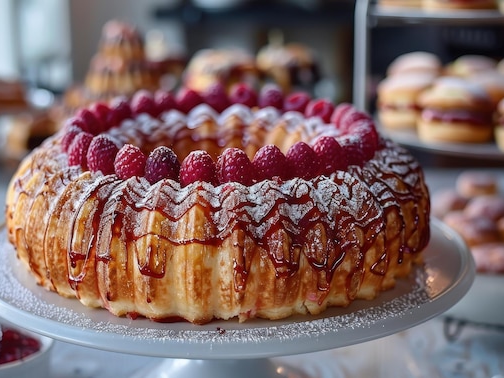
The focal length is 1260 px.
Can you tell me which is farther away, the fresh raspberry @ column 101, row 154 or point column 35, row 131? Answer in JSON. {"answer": "point column 35, row 131"}
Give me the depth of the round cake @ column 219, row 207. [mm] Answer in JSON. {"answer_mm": 717}
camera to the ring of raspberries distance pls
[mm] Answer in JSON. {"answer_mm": 740}
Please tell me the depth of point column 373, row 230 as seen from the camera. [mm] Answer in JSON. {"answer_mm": 736}
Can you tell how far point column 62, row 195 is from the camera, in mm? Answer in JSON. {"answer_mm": 744}
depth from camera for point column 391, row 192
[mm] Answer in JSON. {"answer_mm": 762}
